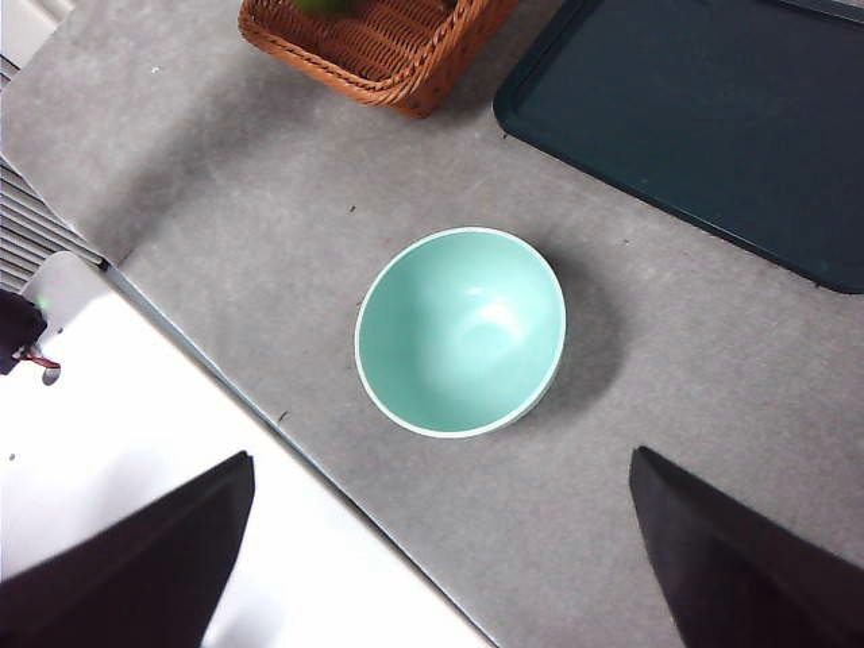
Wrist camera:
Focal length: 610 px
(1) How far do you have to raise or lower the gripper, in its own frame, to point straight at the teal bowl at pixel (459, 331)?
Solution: 2.9 inches down
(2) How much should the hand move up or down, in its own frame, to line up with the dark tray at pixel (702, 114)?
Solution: 2.2 inches up
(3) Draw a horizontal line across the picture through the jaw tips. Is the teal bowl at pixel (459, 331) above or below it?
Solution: above
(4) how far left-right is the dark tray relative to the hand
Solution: 6.4 inches right
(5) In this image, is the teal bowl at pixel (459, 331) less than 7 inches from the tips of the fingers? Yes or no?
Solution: no
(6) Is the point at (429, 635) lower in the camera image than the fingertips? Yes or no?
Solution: yes
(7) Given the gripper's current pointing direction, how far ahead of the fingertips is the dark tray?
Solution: roughly 11.8 inches
